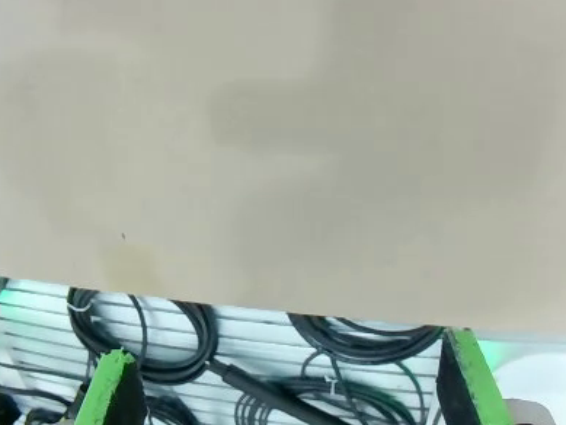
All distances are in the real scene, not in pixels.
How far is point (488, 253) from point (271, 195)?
0.424ft

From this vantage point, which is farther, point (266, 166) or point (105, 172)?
point (105, 172)

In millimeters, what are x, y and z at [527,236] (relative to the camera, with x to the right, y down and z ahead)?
(138, 13, 277)

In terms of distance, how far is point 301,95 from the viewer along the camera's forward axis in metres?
0.262

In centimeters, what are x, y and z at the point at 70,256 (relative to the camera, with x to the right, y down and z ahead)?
(-15.2, 3.1, 35.7)

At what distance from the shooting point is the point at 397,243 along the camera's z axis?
297 mm

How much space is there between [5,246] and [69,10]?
0.200m

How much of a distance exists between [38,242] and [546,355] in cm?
48.8

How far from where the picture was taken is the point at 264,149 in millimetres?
283

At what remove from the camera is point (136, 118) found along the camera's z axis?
0.288 metres

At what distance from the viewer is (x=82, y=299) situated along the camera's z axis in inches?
22.05

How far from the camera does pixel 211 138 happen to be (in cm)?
28.6

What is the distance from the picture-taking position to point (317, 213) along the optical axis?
29.7cm

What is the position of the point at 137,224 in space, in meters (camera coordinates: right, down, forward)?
(-0.093, 0.007, 0.328)

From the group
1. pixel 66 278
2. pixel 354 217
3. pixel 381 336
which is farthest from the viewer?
pixel 381 336

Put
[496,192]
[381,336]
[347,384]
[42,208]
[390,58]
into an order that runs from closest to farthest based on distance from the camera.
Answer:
[390,58], [496,192], [42,208], [381,336], [347,384]

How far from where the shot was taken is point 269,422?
0.646 metres

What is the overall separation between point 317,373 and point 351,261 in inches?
11.96

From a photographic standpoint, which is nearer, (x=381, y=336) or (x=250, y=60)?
(x=250, y=60)

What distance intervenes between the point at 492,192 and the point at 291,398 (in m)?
0.401

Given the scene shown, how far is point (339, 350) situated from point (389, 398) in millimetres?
108

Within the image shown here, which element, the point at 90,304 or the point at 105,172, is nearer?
the point at 105,172

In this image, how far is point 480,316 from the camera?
0.312 meters
